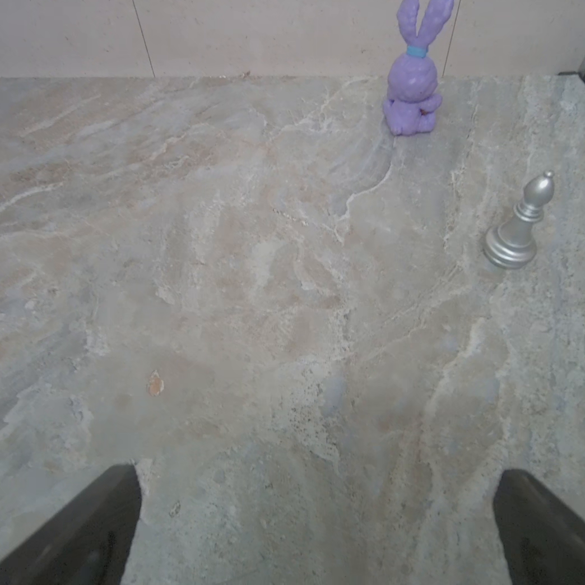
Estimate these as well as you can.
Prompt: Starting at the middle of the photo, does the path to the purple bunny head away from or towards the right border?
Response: towards

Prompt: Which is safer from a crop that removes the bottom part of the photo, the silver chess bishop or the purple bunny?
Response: the purple bunny

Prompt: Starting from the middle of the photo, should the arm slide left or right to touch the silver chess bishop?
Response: right

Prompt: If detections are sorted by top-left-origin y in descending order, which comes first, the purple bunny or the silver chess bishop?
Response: the silver chess bishop

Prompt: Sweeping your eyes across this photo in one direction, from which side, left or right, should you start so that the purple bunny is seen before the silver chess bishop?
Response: left

